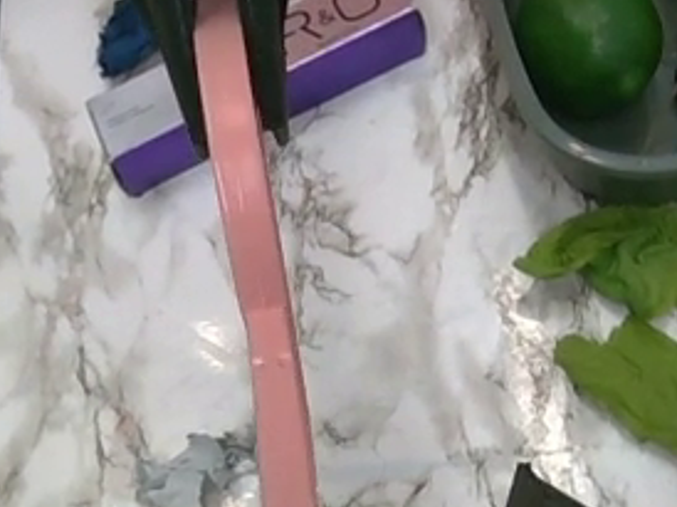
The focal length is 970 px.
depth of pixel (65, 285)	55.1 centimetres
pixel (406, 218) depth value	52.7 centimetres
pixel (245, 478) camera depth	47.3 centimetres
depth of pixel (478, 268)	50.4 centimetres
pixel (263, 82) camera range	20.8 centimetres
